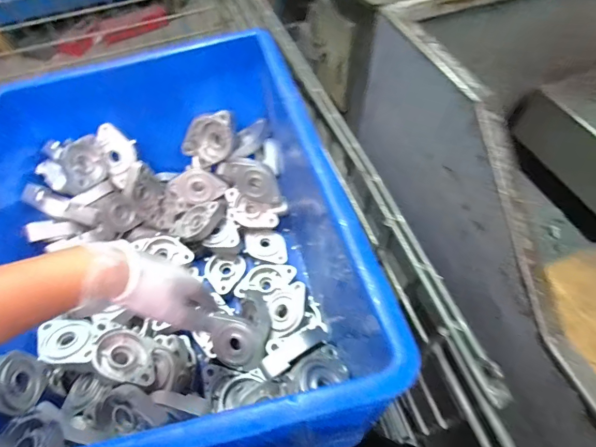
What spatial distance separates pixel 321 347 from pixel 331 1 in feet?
3.901

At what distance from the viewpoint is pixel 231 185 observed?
645 mm

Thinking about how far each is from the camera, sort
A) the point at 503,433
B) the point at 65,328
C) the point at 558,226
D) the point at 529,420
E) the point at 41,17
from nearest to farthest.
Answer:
the point at 503,433, the point at 529,420, the point at 65,328, the point at 558,226, the point at 41,17

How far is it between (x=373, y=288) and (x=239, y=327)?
0.878ft

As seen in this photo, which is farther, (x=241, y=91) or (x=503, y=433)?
(x=241, y=91)

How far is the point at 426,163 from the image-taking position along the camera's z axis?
0.366 meters

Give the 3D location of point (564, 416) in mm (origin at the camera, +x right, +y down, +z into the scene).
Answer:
(194, 143, 273)

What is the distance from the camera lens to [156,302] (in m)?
0.316

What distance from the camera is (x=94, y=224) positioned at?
496 mm

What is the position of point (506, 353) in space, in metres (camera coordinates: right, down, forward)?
(0.181, 0.115, 0.326)

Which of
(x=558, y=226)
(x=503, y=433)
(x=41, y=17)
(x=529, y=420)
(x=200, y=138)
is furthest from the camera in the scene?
(x=41, y=17)

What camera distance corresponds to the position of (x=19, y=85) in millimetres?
489

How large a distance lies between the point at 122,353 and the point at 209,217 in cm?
25.4

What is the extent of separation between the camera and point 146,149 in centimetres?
67.5

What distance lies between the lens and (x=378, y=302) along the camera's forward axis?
0.265m

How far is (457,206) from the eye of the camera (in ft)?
1.097

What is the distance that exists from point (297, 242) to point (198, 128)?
25.8 cm

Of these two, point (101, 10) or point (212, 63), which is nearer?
point (212, 63)

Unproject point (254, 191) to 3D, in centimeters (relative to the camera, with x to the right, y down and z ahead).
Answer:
(-7.6, -5.3, 61.6)

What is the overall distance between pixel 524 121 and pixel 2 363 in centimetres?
72.4

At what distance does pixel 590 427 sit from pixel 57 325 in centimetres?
54.7

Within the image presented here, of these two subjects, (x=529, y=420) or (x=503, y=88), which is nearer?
(x=529, y=420)

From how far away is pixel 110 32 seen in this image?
91.0 centimetres
